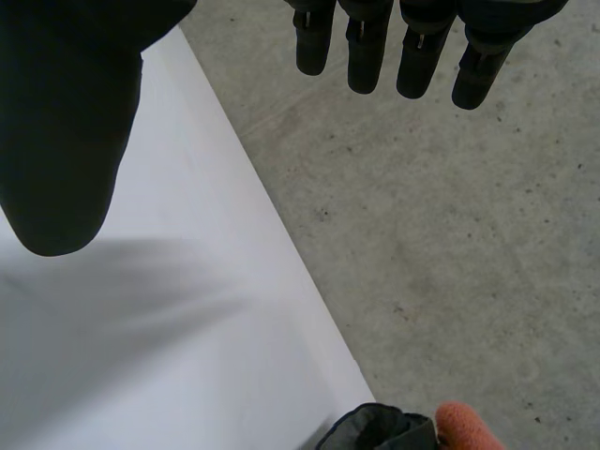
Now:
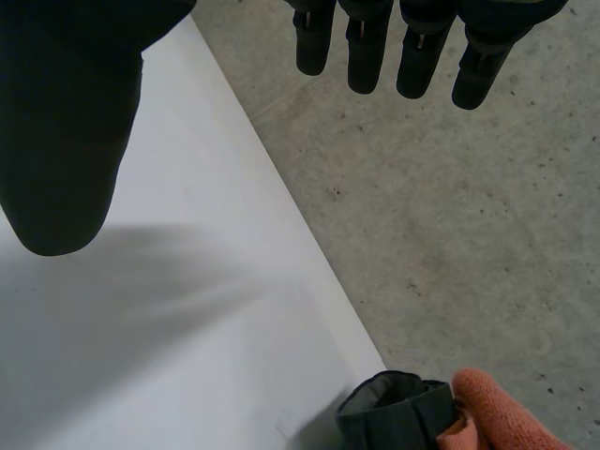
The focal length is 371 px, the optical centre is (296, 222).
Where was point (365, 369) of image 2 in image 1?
[348, 397]
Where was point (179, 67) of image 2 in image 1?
[166, 85]
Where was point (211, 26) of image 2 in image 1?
[202, 44]
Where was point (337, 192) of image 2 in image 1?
[325, 213]
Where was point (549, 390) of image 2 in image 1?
[537, 419]
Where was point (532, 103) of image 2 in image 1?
[518, 130]
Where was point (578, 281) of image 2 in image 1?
[565, 308]
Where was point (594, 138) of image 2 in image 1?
[580, 165]
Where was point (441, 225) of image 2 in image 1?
[428, 248]
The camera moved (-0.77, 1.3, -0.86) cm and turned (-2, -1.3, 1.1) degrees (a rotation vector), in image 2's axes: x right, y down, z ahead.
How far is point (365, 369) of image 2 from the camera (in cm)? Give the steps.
In image 1: (348, 397)
Lens distortion: small
Corrected for the turn = (348, 397) rotated by (2, 1.3, -1.1) degrees = (359, 381)
Disparity in y = 381 - 369 = 12 px
Pixels from centre = 381 - 222 = 159 px
Depth = (focal length × move down - pixels from centre × move ahead) / disparity = (371 × 1.3 - 159 × (-0.86)) / 12 = (482.3 - (-136.74)) / 12 = 619.04 / 12 = 51.6 cm
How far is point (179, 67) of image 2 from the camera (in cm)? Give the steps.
In image 1: (166, 85)
Lens distortion: small
Corrected for the turn = (166, 85) rotated by (2, 1.3, -1.1) degrees = (171, 74)
Disparity in x = 171 - 179 = -8 px, too small to triangulate
Estimated depth ≈ 50.4 cm
